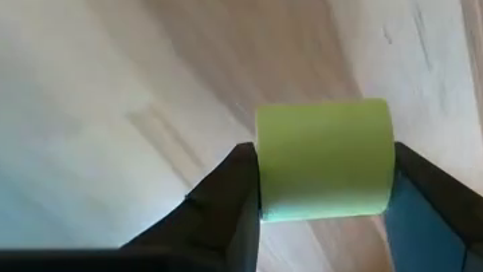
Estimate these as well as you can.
The yellow-green block near (325, 146) measures 2.9 cm across.
The camera is separated from the yellow-green block near (325, 146) by 9.3 cm.
